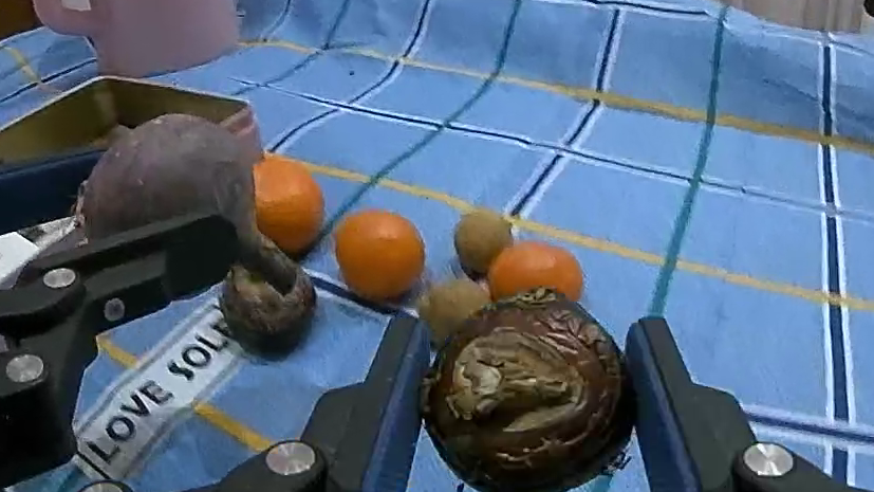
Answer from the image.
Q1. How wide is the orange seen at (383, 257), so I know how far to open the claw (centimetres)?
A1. 3.7

